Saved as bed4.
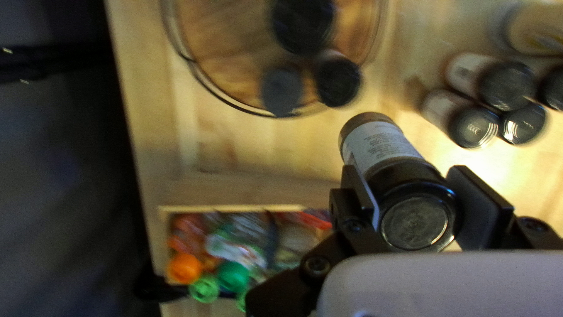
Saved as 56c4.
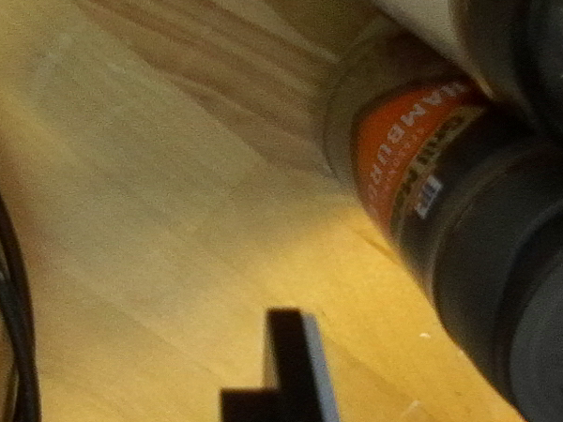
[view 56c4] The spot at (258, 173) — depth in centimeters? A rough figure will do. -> Roughly 25 centimeters from the viewpoint.
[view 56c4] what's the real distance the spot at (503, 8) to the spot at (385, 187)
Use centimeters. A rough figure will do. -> About 6 centimeters, straight-line.
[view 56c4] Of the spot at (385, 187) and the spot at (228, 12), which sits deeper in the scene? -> That's the spot at (228, 12).
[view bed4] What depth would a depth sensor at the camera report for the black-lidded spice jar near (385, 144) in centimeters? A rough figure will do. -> Close to 18 centimeters.
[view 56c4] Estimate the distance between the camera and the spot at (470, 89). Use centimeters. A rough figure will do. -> I'd say 20 centimeters.
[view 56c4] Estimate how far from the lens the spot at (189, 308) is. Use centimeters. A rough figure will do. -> Maybe 26 centimeters.
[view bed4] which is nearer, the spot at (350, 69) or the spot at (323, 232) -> Pretty sure it's the spot at (350, 69).
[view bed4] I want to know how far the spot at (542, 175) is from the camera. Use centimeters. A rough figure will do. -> The camera is 44 centimeters from the spot at (542, 175).
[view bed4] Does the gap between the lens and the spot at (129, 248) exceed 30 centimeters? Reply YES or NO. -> YES.
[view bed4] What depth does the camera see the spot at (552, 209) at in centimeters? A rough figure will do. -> About 46 centimeters.
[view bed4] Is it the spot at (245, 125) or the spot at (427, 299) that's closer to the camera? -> The spot at (427, 299).
